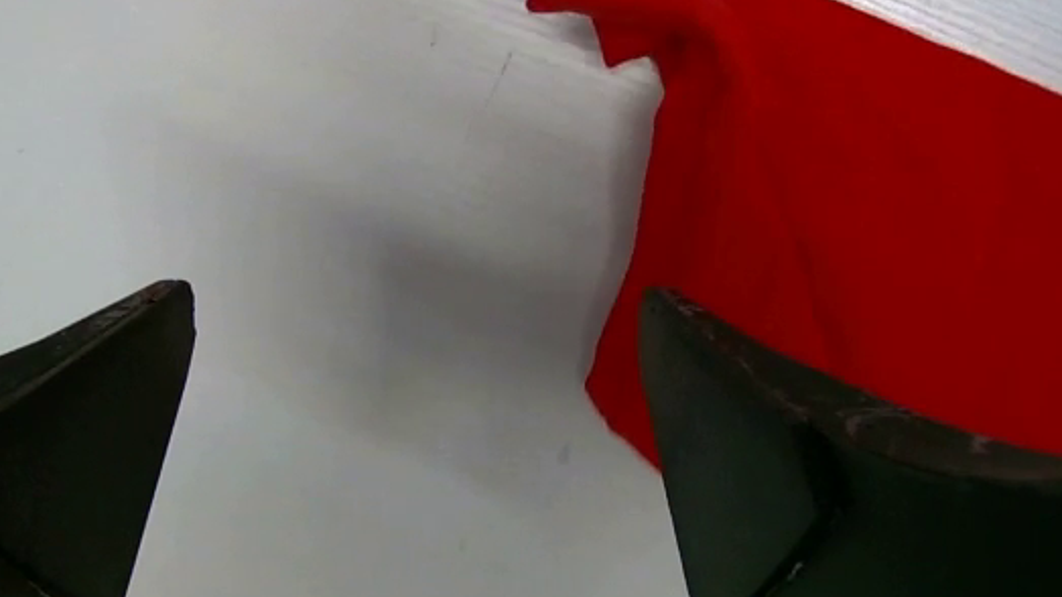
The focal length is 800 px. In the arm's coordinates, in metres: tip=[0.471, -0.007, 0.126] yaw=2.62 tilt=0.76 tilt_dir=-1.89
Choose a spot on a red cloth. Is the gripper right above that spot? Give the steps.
Red cloth: at (868, 195)
Where the gripper would land: (495, 213)
Offset right in the picture ~ 0.110 m
Offset up in the picture ~ 0.009 m
Picture right, in the arm's axes = (cos(yaw), sin(yaw)) = (cos(2.62), sin(2.62)) = (-0.867, 0.498)
Picture up, in the arm's axes = (-sin(yaw), cos(yaw)) = (-0.498, -0.867)
Move = offset right * picture right + offset up * picture up = 0.110 * (-0.867, 0.498) + 0.009 * (-0.498, -0.867) = (-0.100, 0.047) m
Target = tip + move = (0.471, -0.007) + (-0.100, 0.047) = (0.371, 0.040) m
Length of the move = sqrt((-0.100)**2 + 0.047**2) = 0.110 m
Lined up (within 0.02 m)? 0.110 >= 0.02, so no
